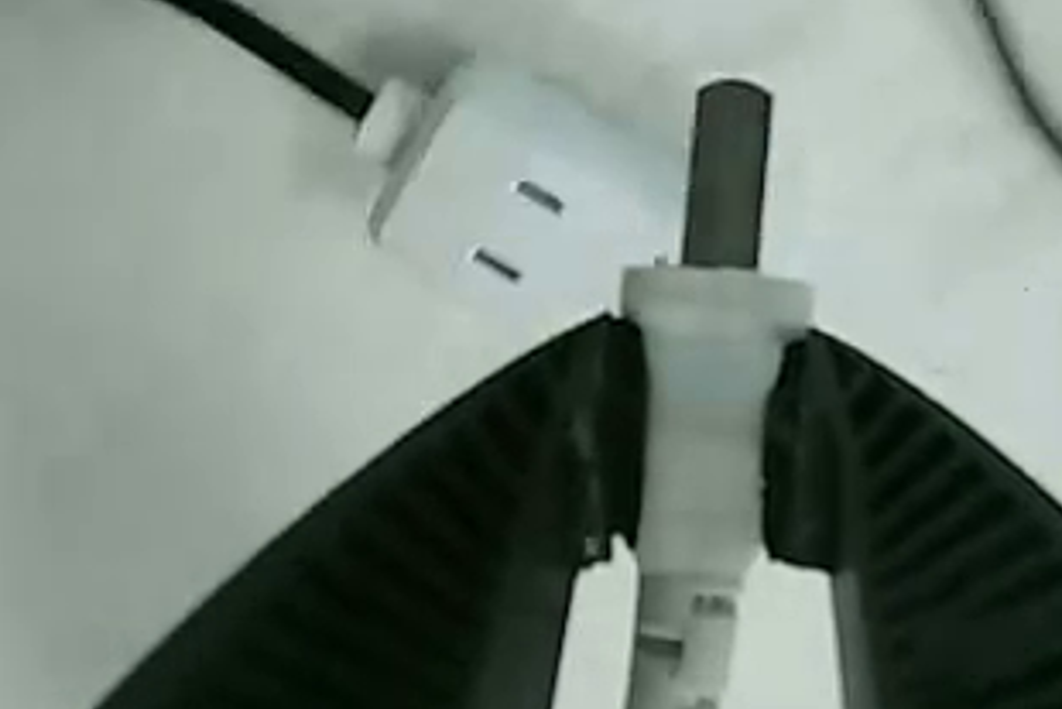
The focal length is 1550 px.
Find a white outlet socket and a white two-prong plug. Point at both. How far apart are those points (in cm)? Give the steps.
White outlet socket: at (477, 200), depth ~ 23.0 cm
White two-prong plug: at (700, 405), depth ~ 13.5 cm
Gap in the image plane ~ 3.8 cm
Depth gap = 23.0 - 13.5 = 9.5 cm
Total distance = sqrt(gap in the image plane**2 + depth gap**2) = sqrt(3.8**2 + 9.5**2) = 10.2 cm
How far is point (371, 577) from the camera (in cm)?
10.3
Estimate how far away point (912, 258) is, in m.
0.249
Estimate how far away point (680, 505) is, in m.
0.133
